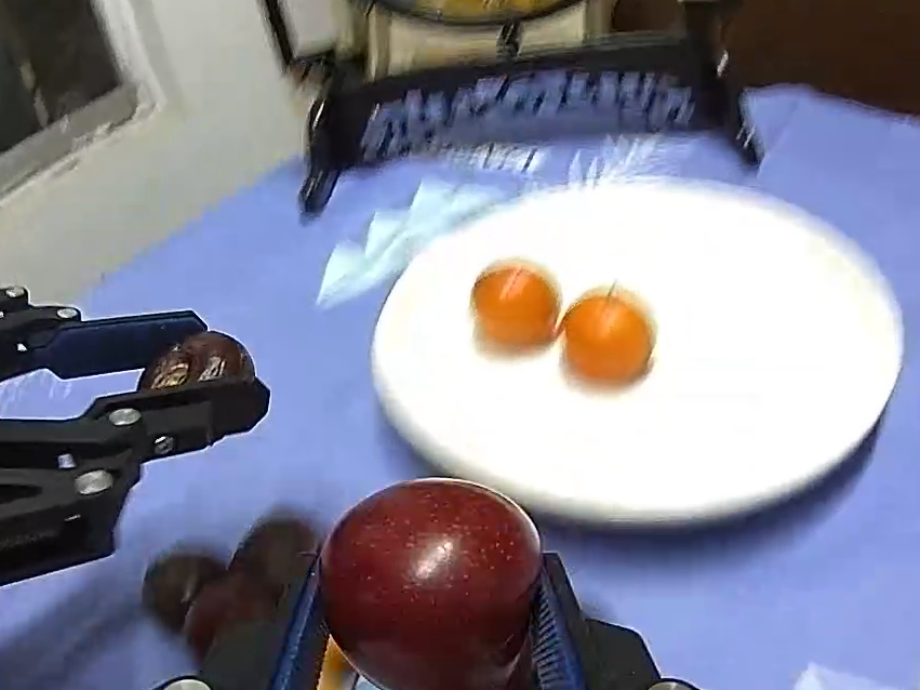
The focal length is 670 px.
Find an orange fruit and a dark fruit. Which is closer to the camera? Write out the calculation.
Orange fruit: at (514, 299), depth ≈ 31.5 cm
Dark fruit: at (429, 567), depth ≈ 10.2 cm
Depths: 10.2 < 31.5
Answer: dark fruit
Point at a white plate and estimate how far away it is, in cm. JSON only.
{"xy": [778, 323], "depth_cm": 31.0}
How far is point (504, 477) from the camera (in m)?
0.238
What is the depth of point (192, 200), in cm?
139.3
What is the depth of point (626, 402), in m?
0.295
